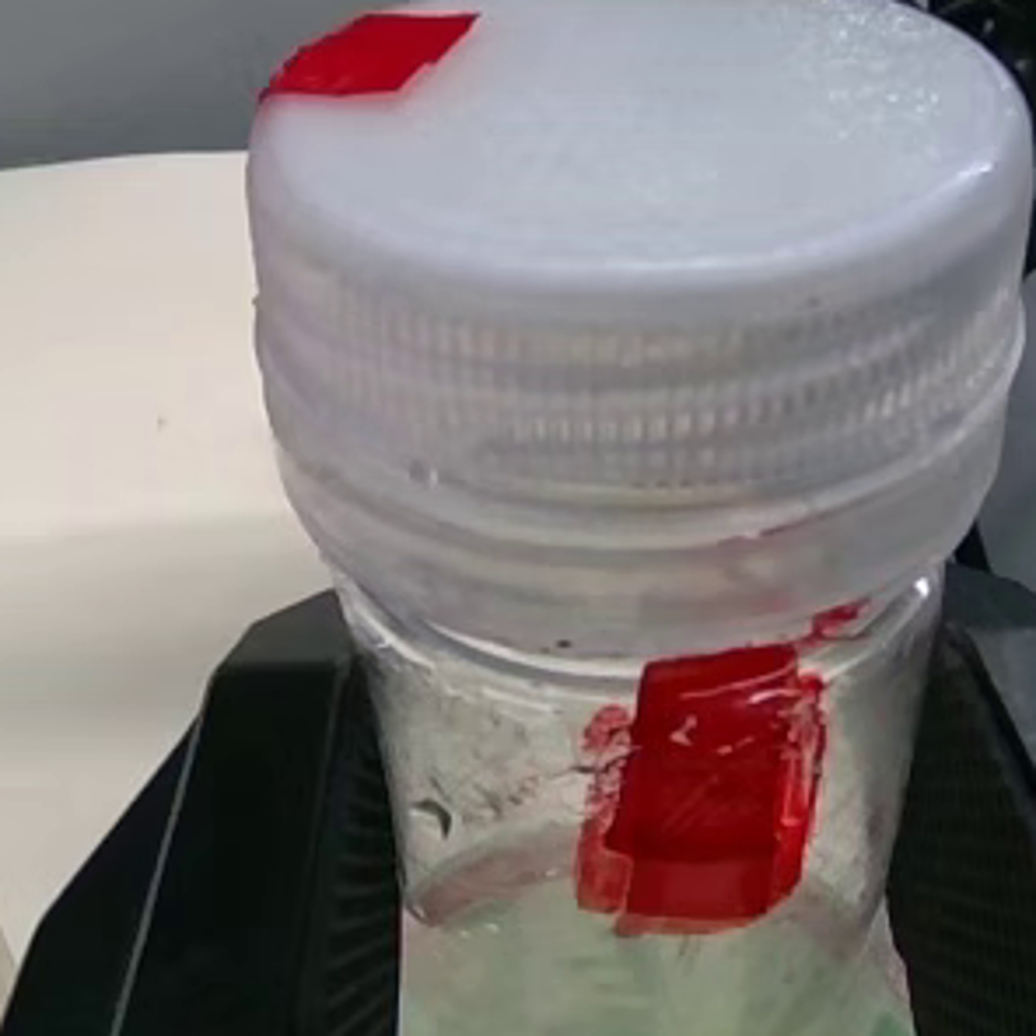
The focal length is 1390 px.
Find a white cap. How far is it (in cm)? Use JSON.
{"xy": [638, 260], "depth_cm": 5.5}
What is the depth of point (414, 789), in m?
0.076
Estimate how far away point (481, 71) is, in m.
0.071
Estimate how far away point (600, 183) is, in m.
0.060
